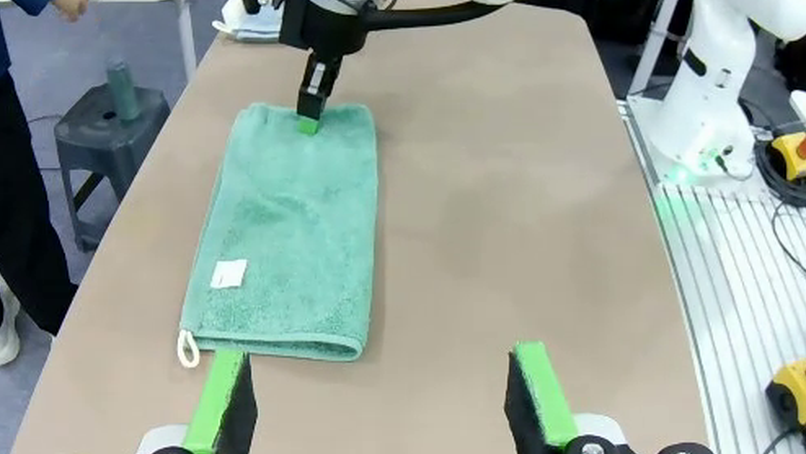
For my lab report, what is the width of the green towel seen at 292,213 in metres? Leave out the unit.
0.169
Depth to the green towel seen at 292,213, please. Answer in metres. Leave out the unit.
0.607
